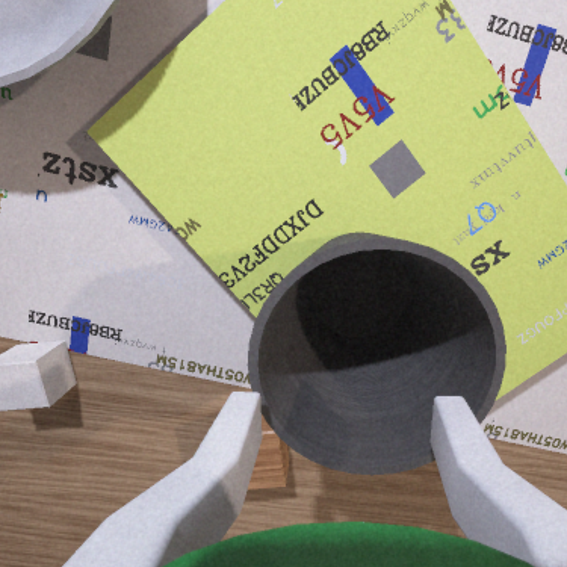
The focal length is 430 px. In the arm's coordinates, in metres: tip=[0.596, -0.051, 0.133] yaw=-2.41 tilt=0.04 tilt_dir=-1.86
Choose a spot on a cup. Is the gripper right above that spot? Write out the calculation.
Cup: pixel (374, 351)
Spot straight below the gripper: (339, 315)
Error right in the picture ≈ 0.016 m
Error up in the picture ≈ -0.013 m
Picture right, in the arm's axes = (cos(yaw), sin(yaw)) = (cos(-2.41), sin(-2.41)) = (-0.744, -0.668)
Picture up, in the arm's axes = (-sin(yaw), cos(yaw)) = (0.668, -0.744)
Move = error right × picture right + error up × picture up = 0.016 × (-0.744, -0.668) + (-0.013) × (0.668, -0.744) = (-0.021, -0.001) m
New position = tip + move = (0.596, -0.051) + (-0.021, -0.001) = (0.575, -0.052) m
Distance to move = √((-0.021)² + (-0.001)²) = 0.021 m
Lined up (within 0.02 m)? 0.021 ≥ 0.02, so no
